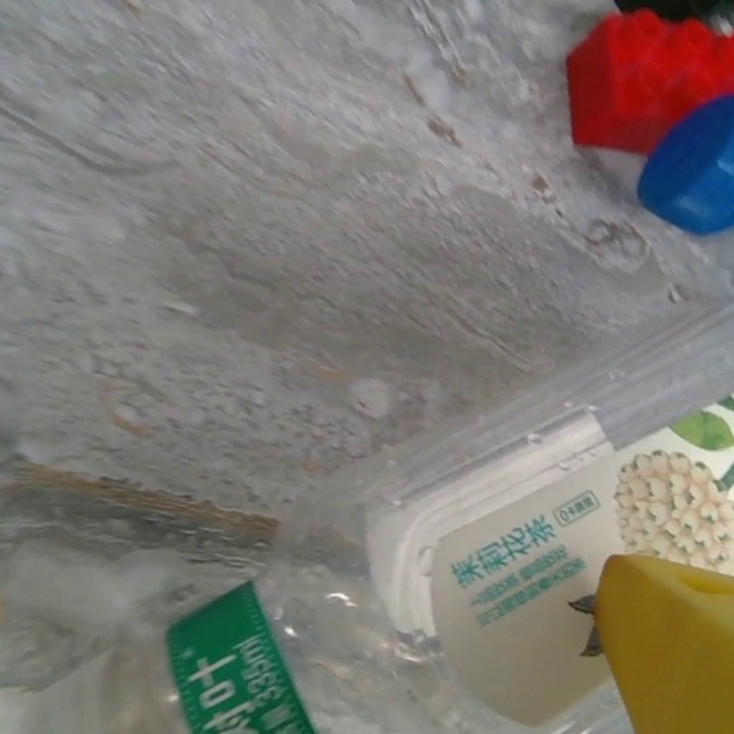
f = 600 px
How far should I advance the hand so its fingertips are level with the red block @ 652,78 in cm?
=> approx. 11.6 centimeters
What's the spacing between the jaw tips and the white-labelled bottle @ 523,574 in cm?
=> approx. 3.7 centimeters
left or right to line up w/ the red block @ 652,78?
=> right
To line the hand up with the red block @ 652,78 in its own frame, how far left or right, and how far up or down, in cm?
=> right by 10.0 centimeters, up by 7.3 centimeters
